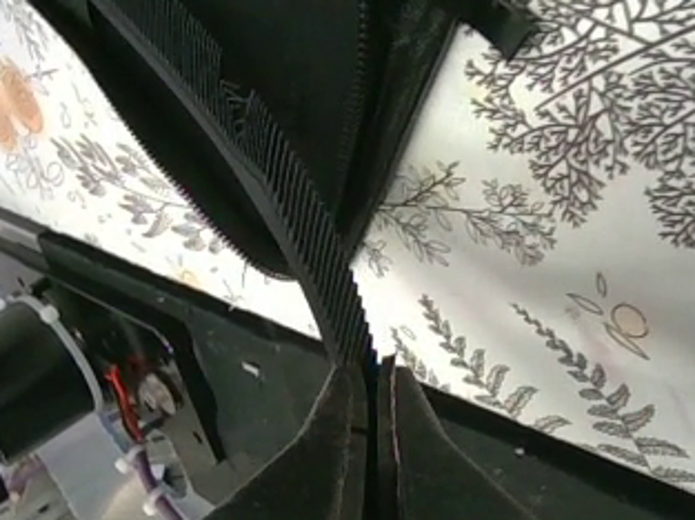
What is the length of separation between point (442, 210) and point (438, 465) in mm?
93

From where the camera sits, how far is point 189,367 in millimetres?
339

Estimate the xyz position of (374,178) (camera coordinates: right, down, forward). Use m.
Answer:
(0.006, -0.017, 0.188)

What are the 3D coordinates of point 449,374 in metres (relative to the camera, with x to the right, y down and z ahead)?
(0.025, 0.028, 0.211)

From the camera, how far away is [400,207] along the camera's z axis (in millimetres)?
194

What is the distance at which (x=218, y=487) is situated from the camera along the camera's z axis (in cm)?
39.0

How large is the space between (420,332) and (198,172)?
0.072 m

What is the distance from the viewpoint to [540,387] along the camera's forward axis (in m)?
0.188

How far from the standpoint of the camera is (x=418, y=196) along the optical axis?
7.37 inches

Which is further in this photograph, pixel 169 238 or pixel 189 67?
pixel 169 238

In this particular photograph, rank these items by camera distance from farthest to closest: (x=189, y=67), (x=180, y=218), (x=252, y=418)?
1. (x=252, y=418)
2. (x=180, y=218)
3. (x=189, y=67)

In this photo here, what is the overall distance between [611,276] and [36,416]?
293mm

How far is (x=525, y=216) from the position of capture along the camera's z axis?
16.6 cm

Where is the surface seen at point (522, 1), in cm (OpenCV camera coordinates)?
(2.9, -4.2, 14.3)

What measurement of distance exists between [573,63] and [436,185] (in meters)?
0.047

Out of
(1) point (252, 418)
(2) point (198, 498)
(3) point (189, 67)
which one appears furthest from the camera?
(2) point (198, 498)

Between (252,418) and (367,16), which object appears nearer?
(367,16)

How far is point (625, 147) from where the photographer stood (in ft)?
0.464

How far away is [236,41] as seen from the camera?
19.6 centimetres

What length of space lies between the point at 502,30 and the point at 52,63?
197 mm

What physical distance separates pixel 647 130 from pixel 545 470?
0.335 feet

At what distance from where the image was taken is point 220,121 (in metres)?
0.201

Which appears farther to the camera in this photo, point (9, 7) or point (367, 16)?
point (9, 7)
